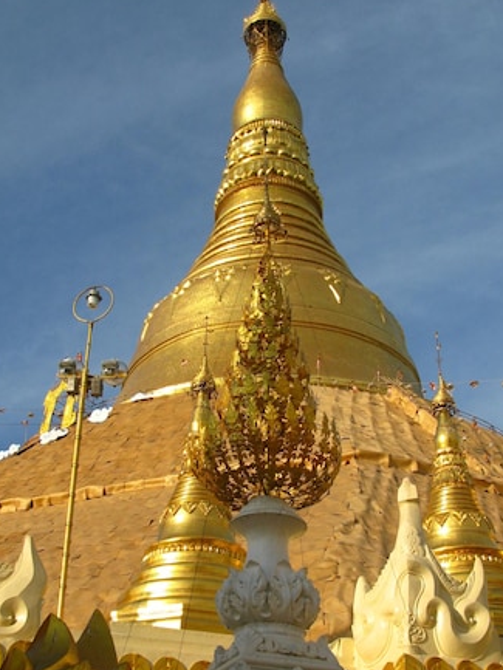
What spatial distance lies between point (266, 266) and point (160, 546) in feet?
21.5

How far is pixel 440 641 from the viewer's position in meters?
9.03

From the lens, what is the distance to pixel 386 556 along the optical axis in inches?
606

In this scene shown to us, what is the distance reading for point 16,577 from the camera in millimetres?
9890

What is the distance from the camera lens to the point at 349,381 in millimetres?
24818

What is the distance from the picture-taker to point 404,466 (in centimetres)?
1942

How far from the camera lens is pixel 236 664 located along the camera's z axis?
474 cm

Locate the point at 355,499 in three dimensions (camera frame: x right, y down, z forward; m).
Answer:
(1.89, 2.98, 17.33)

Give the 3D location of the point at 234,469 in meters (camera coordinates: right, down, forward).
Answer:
(-0.10, 0.81, 5.76)

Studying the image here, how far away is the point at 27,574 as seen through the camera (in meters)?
9.87

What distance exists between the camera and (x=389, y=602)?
364 inches

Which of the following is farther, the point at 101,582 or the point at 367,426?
the point at 367,426

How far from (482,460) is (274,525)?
1703cm

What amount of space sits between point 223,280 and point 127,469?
8.34 metres

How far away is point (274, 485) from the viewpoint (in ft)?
18.4

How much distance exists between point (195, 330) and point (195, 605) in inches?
631

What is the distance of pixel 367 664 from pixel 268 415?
443cm

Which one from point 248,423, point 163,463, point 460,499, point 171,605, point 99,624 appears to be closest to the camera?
point 99,624

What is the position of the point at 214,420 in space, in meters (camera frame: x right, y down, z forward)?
(-0.24, 0.55, 6.22)

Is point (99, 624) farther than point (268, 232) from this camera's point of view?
No

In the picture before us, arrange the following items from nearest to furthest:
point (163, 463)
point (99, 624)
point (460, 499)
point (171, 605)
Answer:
point (99, 624), point (171, 605), point (460, 499), point (163, 463)

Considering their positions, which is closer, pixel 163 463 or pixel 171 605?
pixel 171 605

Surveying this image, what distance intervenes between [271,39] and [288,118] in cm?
543
